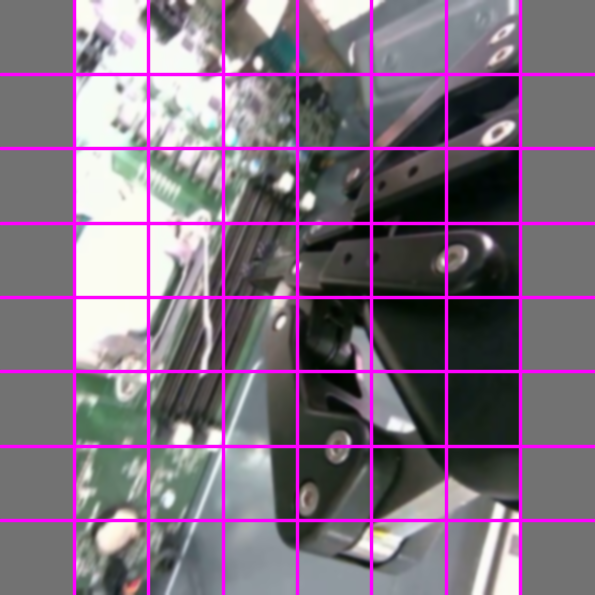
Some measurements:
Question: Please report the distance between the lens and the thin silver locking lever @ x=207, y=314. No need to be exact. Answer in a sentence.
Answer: I'd estimate 20 cm.

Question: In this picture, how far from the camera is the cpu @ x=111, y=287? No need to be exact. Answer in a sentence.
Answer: The depth is 16 cm.

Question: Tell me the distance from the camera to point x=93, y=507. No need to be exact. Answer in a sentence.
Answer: Its depth is about 18 cm.

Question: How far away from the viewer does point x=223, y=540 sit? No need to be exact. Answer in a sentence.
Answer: The depth is 19 cm.

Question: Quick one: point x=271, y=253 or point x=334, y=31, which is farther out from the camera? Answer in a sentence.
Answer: It's point x=334, y=31.

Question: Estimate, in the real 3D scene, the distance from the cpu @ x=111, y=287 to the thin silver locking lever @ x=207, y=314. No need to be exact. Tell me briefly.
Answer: Just about 5 cm.

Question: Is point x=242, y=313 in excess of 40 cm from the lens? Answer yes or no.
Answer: no

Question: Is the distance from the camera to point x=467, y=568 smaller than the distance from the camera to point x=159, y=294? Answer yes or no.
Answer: yes

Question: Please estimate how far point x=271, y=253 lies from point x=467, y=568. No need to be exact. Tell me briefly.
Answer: ~13 cm

